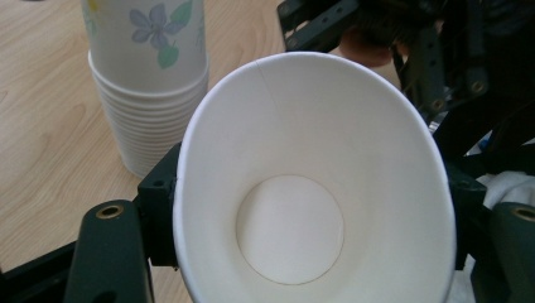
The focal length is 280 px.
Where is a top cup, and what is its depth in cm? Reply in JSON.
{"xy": [145, 34], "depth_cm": 13.3}
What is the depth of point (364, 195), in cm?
10.6
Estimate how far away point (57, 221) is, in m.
0.202
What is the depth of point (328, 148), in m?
0.115
